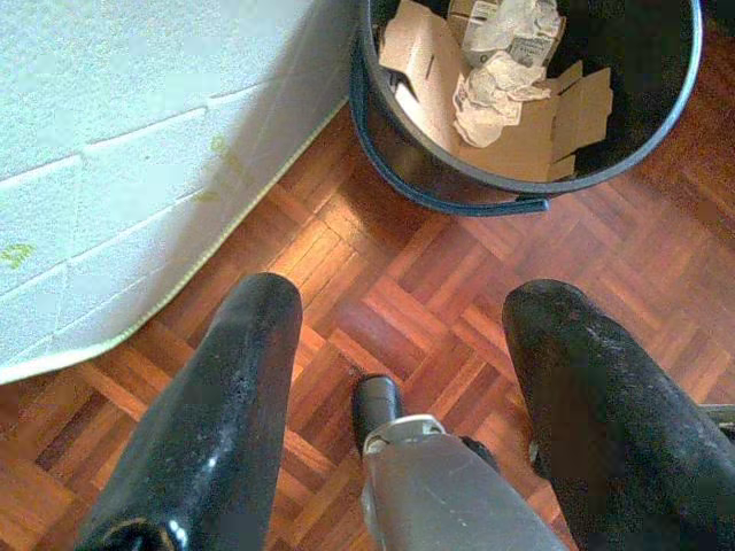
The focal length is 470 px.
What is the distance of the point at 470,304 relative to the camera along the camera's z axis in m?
0.65

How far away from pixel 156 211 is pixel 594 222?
58.3 centimetres

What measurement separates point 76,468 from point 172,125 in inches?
20.57

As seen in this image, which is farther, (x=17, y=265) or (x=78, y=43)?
(x=17, y=265)

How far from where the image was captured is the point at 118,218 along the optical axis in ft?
1.17

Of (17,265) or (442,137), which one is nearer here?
(17,265)

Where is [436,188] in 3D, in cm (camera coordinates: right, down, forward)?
(6.9, -8.5, 46.1)

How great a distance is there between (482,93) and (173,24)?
1.136ft

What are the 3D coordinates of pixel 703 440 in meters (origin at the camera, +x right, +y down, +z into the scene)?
(0.042, 0.021, 0.057)

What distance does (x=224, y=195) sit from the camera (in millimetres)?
506

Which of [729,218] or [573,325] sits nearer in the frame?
[573,325]

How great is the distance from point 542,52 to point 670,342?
466 mm

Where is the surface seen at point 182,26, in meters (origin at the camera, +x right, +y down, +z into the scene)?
(-0.108, -0.143, 0.267)

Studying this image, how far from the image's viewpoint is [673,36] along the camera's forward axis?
15.72 inches

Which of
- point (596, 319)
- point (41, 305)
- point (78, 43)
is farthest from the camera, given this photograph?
point (41, 305)

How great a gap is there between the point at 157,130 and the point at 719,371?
0.80 m

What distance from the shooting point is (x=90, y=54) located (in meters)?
0.23

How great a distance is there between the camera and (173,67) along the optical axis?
0.28 meters

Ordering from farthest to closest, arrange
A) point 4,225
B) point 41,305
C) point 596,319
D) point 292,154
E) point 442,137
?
point 292,154
point 442,137
point 41,305
point 4,225
point 596,319

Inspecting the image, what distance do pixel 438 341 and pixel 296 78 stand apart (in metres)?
0.39

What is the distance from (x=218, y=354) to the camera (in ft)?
0.23

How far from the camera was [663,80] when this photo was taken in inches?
15.79

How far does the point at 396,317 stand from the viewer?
647 mm
